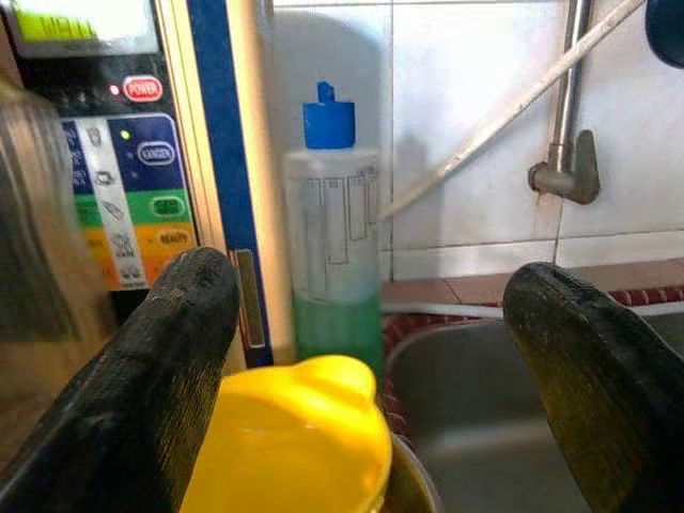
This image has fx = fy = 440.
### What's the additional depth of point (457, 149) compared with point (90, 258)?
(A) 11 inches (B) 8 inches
(B)

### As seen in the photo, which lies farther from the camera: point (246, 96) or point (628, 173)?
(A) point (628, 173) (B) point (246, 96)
(A)

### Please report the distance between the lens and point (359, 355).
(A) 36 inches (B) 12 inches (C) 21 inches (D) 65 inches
(B)

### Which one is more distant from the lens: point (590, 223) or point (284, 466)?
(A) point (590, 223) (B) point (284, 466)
(A)

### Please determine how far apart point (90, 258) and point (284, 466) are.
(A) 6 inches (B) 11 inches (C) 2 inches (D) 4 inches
(A)

